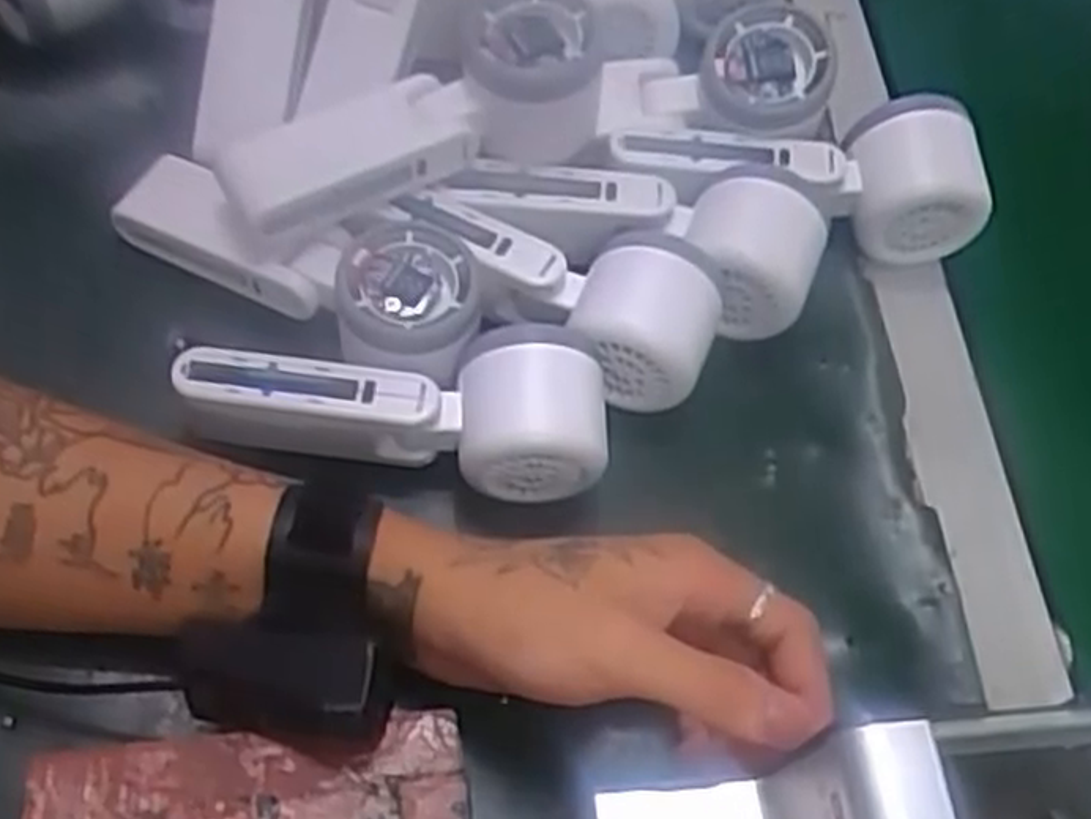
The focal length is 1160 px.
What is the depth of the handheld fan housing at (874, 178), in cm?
52.1
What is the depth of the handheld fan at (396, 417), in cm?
46.2
